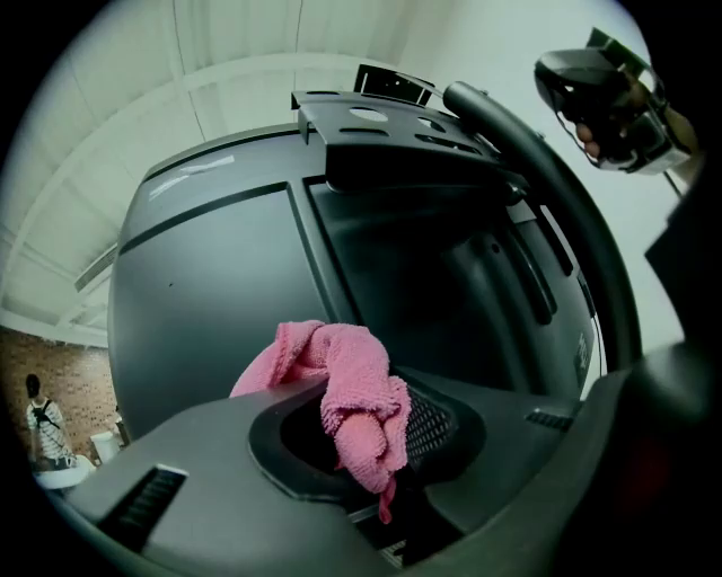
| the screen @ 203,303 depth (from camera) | 11.3 centimetres. |
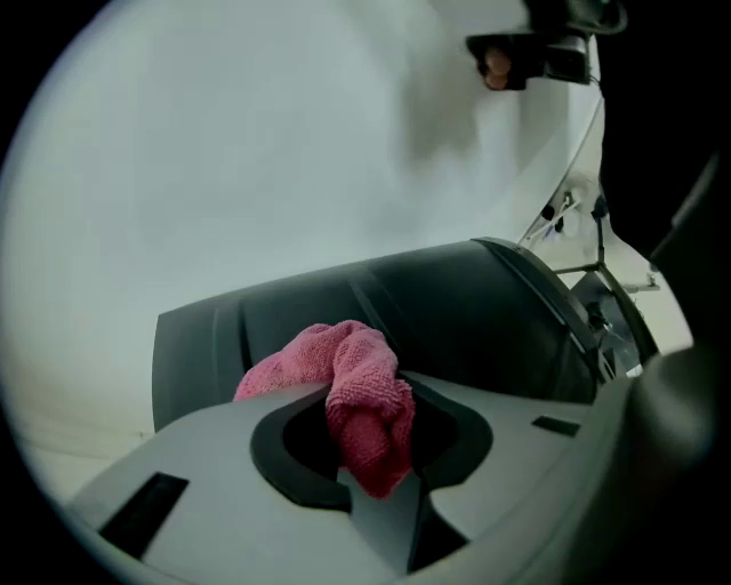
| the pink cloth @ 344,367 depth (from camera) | 9.6 centimetres. |
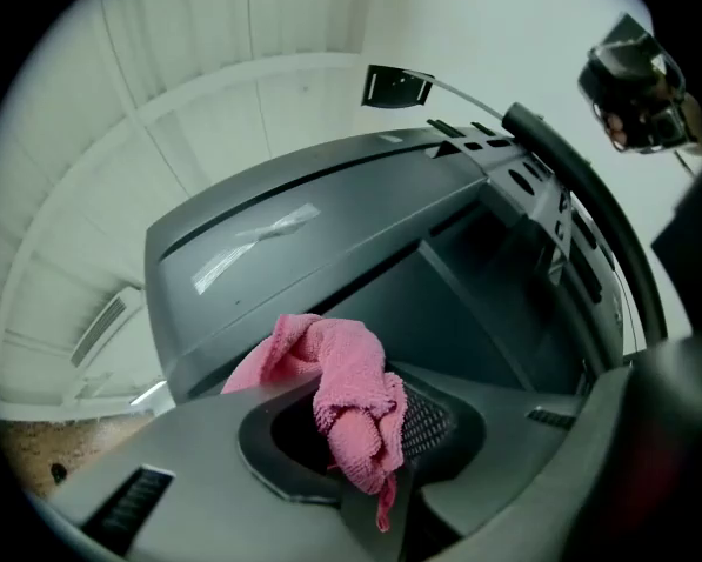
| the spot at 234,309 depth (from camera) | 12.6 centimetres. |
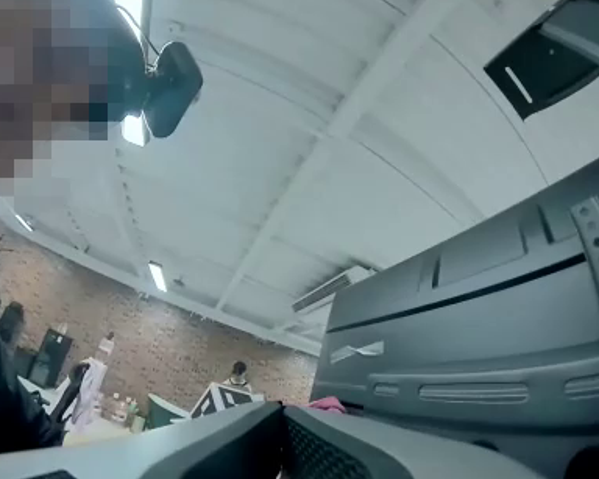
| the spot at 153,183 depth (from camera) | 216.7 centimetres. |
